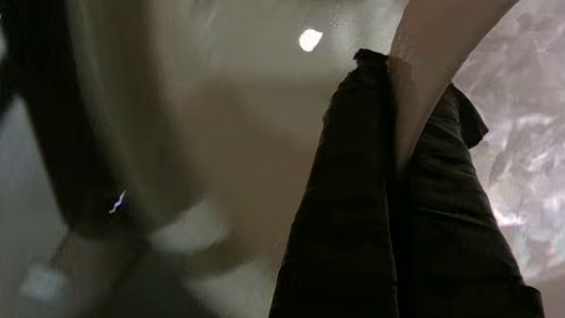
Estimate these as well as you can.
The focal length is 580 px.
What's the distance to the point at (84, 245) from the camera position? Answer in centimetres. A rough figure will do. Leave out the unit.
33
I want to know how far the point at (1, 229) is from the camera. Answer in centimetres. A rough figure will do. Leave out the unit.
30
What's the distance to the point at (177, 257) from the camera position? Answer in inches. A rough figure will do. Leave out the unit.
14
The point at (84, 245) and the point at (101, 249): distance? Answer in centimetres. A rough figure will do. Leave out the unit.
1
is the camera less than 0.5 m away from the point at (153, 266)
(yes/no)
yes
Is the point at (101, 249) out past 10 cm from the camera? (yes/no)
yes
